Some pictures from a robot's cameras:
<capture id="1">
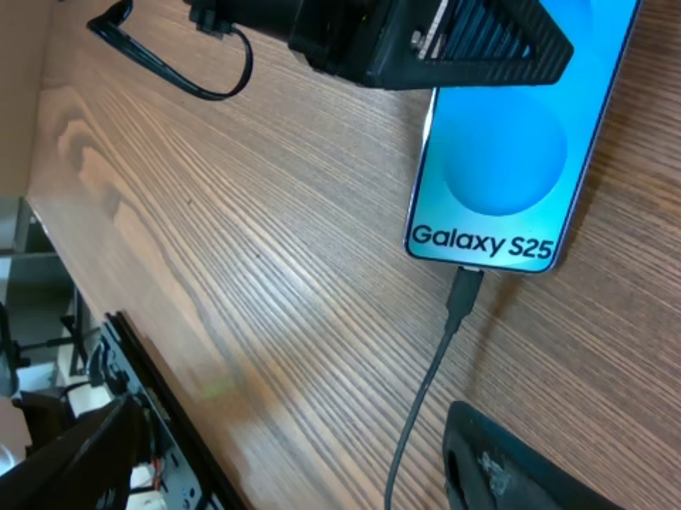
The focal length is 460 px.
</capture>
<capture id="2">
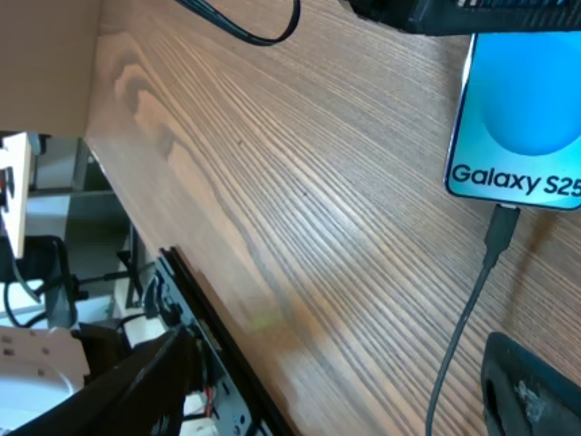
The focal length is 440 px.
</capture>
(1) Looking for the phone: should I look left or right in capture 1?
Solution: right
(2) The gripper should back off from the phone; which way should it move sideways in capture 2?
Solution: left
